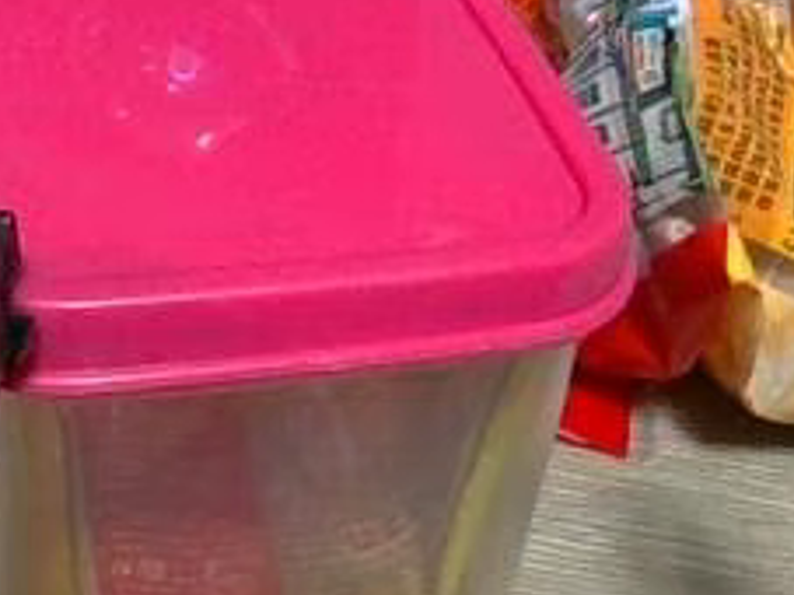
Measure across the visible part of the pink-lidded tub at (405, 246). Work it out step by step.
True size ~ 5.3 cm
Opposite edges: (37, 321), (627, 202)
Size in the image = sqrt((627 - 37)**2 + (321 - 202)**2) = 602 px
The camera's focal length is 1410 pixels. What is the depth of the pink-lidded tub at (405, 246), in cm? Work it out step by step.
Distance = focal length * true size / size in the image = 1410 * 5.3 / 602 = 12.4 cm
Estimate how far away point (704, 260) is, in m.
0.168
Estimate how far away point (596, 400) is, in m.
0.193
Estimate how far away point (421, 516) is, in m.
0.137
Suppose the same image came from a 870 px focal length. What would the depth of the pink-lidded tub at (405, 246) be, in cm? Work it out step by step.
Distance = focal length * true size / size in the image = 870 * 5.3 / 602 = 7.7 cm
